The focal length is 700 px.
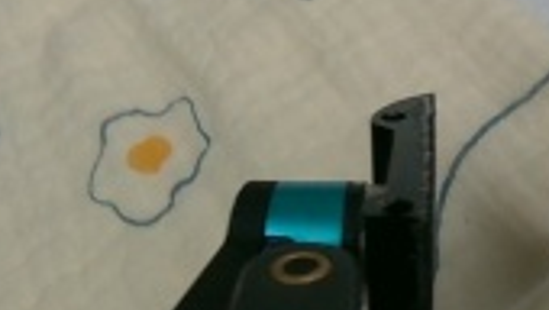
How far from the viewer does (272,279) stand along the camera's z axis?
0.069 meters

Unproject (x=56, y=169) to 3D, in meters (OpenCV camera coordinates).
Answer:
(-0.047, 0.003, 0.170)

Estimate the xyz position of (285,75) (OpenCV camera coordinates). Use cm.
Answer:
(0.3, -1.8, 15.9)

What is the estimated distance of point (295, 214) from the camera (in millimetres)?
81

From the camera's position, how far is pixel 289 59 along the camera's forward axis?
0.161 m

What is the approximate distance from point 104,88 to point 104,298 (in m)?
0.054

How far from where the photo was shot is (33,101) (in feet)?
0.604

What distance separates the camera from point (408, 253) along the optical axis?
0.069 meters

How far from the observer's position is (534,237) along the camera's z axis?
11.9cm

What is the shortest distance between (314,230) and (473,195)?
5.7 cm

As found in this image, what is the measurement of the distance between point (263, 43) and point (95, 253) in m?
0.058

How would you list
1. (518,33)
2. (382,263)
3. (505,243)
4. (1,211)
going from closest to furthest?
(382,263)
(505,243)
(518,33)
(1,211)

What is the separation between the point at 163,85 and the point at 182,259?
46 mm

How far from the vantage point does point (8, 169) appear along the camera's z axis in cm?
17.6

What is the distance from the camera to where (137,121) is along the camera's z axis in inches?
6.63

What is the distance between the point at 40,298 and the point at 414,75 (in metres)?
0.088

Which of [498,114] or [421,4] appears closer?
[498,114]

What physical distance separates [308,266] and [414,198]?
13mm

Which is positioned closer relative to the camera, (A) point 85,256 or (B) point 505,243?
(B) point 505,243

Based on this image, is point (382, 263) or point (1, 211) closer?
point (382, 263)

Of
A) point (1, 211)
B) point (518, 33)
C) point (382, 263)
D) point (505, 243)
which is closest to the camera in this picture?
point (382, 263)

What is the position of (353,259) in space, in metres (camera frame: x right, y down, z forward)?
(0.008, 0.010, 0.070)

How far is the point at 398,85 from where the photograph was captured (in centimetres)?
14.6
